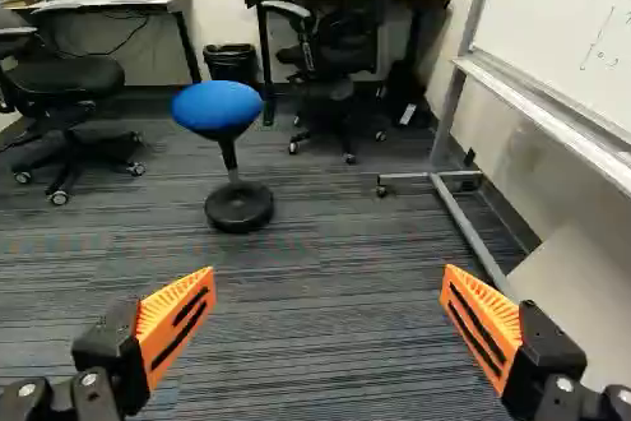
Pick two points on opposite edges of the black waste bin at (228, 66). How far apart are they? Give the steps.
True span ≈ 37.1 cm
Endpoints: (208, 66), (258, 66)
Apparent span = 258 - 208 = 50 px
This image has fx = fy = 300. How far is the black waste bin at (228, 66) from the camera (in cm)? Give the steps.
Depth = focal length * true span / apparent span = 300 * 37.1 / 50 = 222.6 cm
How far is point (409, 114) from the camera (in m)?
2.090
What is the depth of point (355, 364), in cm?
96.4
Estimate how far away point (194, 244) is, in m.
1.337
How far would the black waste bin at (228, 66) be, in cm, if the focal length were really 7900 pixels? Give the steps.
Depth = focal length * true span / apparent span = 7900 * 37.1 / 50 = 5861.8 cm
